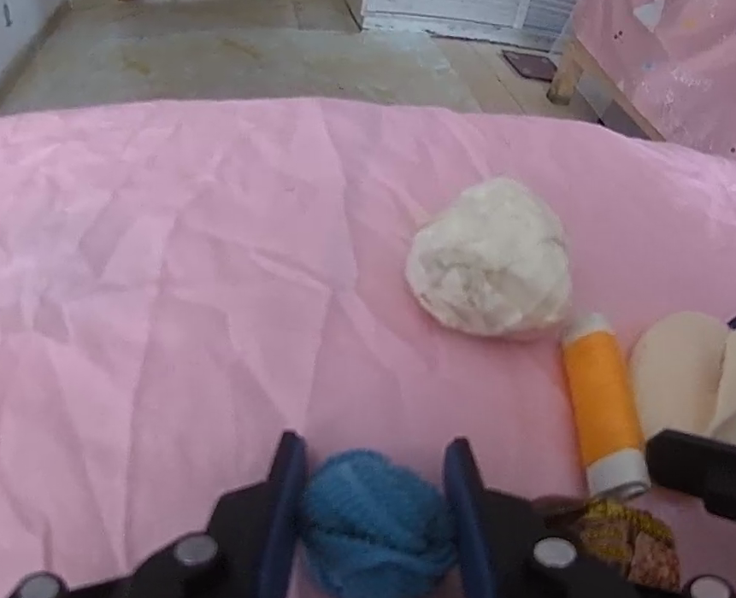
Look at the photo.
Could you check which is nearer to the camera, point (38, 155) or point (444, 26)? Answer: point (38, 155)
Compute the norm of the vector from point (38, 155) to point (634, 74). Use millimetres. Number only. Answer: 1777
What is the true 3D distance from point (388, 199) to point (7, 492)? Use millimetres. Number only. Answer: 155
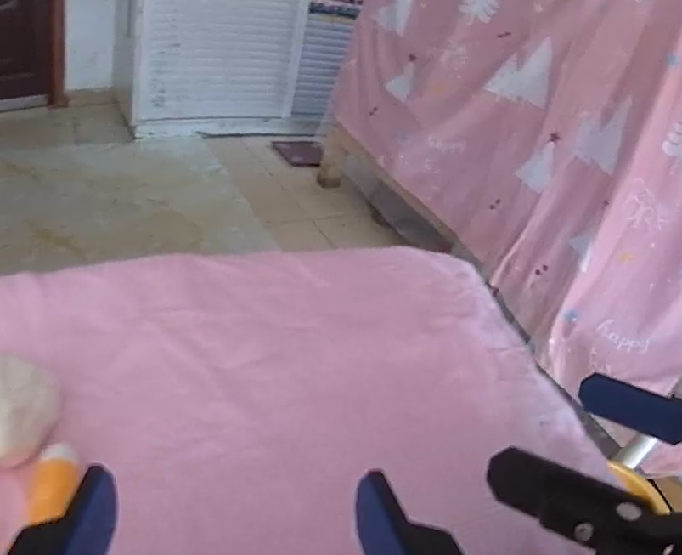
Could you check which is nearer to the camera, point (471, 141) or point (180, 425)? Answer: point (180, 425)
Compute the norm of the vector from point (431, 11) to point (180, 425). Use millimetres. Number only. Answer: 1746
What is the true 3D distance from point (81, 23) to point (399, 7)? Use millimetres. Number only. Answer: 1667
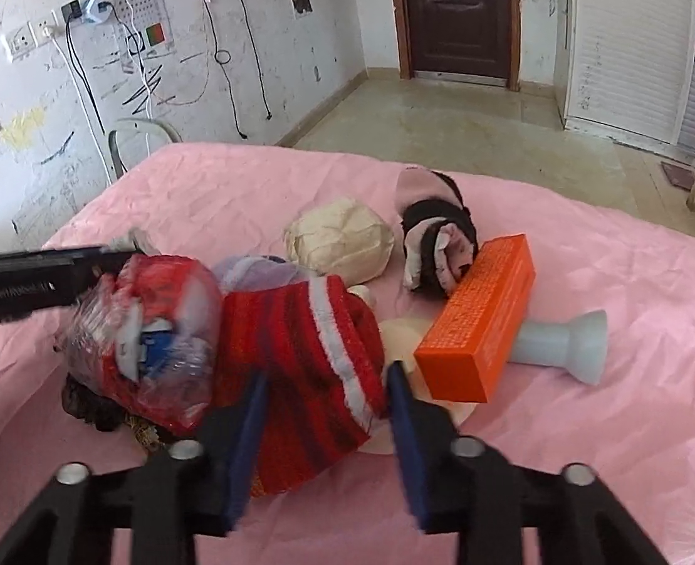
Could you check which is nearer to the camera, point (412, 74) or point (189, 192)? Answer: point (189, 192)
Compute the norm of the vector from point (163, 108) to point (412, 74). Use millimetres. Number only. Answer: 2086
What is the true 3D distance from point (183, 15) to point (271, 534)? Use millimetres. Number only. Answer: 1526
